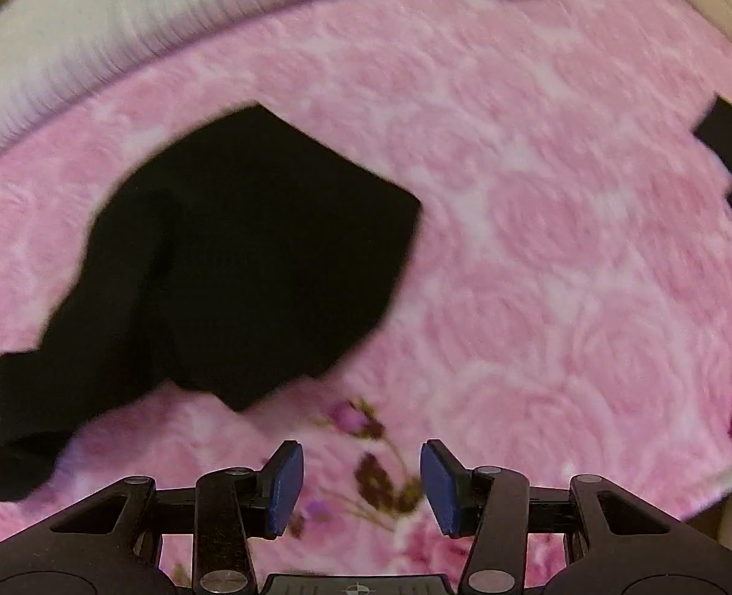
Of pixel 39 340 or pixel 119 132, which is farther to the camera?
pixel 119 132

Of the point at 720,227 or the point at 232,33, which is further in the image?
the point at 232,33

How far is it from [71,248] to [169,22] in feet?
1.287

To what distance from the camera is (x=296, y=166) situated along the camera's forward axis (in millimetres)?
491

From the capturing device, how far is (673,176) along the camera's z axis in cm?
43.7

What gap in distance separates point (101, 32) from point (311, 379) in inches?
26.60

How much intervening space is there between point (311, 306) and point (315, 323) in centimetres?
1.7

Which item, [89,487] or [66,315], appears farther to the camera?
[66,315]

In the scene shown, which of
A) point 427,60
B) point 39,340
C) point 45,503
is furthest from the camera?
point 427,60

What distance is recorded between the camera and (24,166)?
604 mm

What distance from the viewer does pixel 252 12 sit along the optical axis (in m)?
0.616

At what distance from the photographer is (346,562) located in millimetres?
331

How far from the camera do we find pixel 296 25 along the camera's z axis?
2.018 ft

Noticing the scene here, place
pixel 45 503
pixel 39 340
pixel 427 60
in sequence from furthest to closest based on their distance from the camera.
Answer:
pixel 427 60 > pixel 39 340 > pixel 45 503

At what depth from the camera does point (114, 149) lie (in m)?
0.574

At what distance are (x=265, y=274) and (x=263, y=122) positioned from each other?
0.229m

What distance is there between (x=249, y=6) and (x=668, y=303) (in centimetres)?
71.6

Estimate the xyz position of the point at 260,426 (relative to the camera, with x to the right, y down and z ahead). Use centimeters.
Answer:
(-9.5, 11.6, 38.7)

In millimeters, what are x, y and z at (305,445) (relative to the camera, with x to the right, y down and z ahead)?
(-52, 129, 375)

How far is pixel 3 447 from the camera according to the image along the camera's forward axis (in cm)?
33.0

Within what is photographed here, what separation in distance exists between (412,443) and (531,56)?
52.9 cm

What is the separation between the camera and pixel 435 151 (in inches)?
19.28

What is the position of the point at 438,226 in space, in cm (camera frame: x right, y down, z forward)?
(7.3, -7.2, 44.9)
